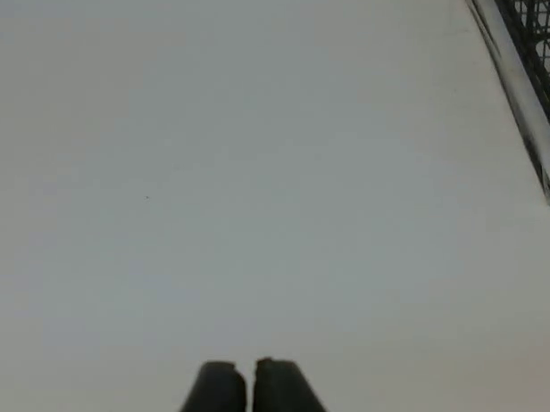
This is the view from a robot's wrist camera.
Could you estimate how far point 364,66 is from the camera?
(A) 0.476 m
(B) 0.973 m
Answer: A
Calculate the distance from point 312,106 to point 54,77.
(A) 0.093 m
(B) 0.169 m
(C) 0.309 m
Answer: B
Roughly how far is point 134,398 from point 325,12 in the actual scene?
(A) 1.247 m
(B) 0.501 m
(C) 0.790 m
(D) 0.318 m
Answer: D
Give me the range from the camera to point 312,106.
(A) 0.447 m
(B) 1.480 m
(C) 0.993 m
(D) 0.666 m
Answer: A
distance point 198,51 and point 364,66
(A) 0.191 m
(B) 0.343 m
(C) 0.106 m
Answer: C
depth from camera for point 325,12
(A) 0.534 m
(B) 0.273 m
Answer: A
